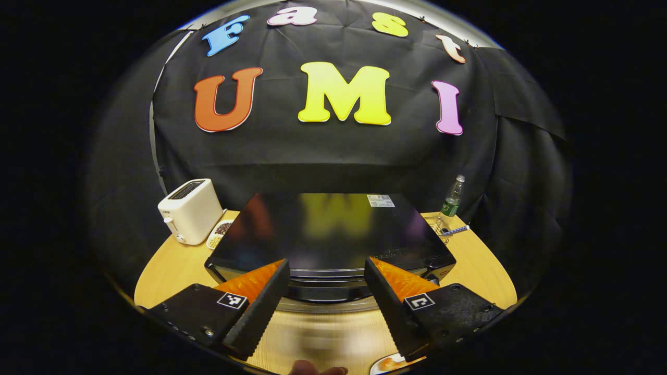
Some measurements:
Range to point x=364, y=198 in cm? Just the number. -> 30.1
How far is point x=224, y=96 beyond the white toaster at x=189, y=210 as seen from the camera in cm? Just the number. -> 10.2
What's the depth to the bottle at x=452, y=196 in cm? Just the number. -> 44.1
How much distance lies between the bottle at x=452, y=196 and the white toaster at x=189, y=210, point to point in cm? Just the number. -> 77.2
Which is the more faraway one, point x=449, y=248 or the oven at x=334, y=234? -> point x=449, y=248
